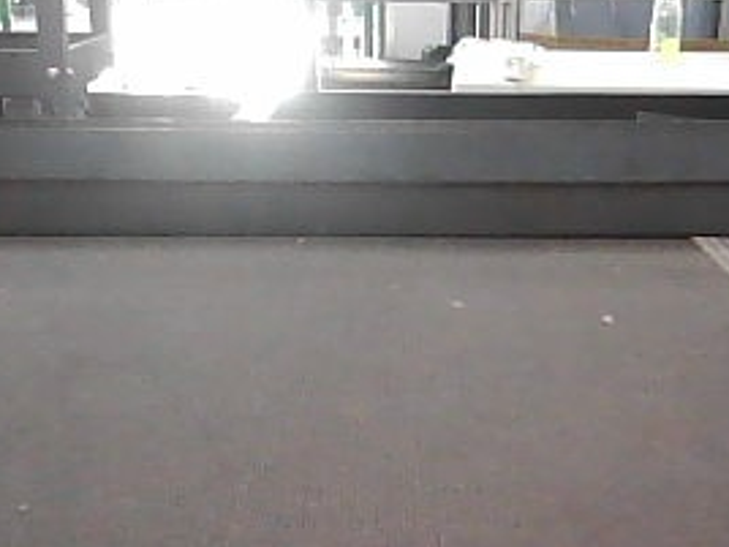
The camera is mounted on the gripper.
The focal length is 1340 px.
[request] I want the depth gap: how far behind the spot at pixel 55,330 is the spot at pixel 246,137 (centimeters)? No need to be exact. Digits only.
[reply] 20
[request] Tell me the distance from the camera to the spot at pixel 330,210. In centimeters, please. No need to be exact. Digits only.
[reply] 99
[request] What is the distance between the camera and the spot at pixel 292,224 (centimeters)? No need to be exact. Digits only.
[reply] 100
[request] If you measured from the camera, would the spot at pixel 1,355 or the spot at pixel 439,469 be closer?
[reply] spot at pixel 439,469
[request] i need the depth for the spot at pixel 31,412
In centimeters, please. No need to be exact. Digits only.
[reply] 66
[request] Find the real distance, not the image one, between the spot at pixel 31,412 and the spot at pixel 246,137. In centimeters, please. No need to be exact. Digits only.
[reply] 38
